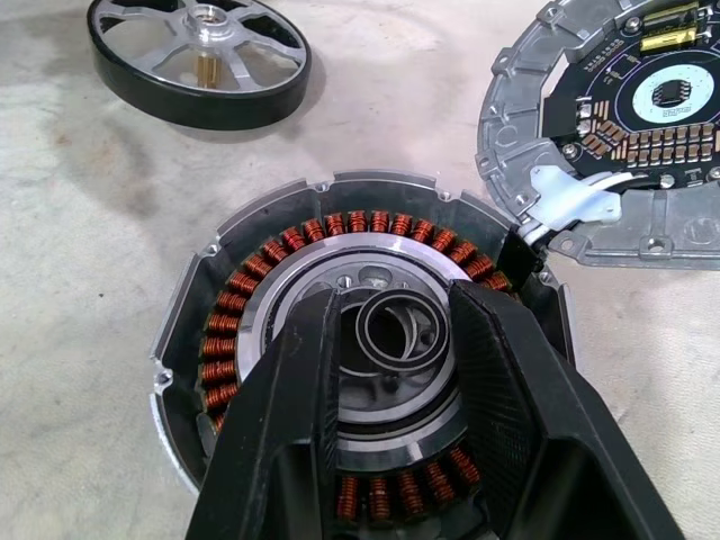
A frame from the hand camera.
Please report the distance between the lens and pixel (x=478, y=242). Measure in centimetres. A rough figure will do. It's 12 cm away.
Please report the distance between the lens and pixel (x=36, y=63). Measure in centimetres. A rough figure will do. It's 20 cm away.
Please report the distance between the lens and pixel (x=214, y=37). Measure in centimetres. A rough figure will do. It's 18 cm away.
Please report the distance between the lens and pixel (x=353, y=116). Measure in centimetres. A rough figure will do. It's 19 cm away.
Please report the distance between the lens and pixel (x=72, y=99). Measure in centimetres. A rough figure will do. It's 19 cm away.
